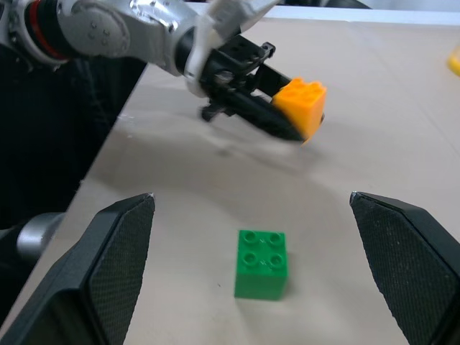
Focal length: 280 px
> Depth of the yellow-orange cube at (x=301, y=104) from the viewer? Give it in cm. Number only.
23.1
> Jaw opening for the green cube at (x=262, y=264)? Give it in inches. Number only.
1.2
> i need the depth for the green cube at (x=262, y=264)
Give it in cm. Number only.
17.2
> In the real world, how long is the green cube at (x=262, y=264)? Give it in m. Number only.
0.048
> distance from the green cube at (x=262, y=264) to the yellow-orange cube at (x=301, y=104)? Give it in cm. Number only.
13.2
